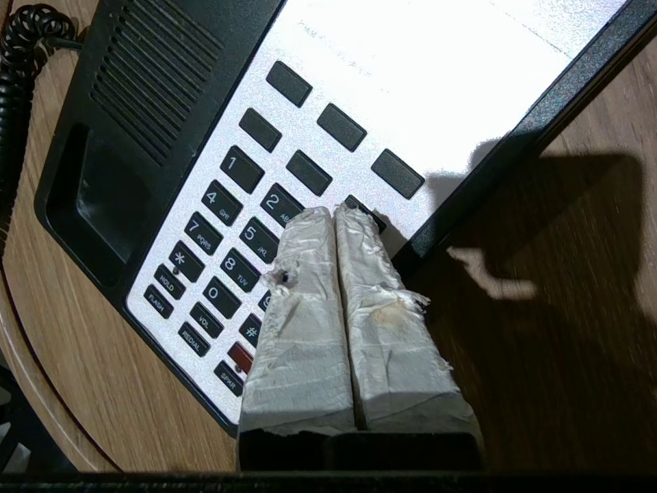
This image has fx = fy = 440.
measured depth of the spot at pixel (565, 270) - 16.1cm
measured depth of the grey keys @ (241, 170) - 15.4cm
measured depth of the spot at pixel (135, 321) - 19.1cm
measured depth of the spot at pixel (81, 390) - 24.9cm
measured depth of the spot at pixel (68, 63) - 22.0cm
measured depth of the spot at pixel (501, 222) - 16.5cm
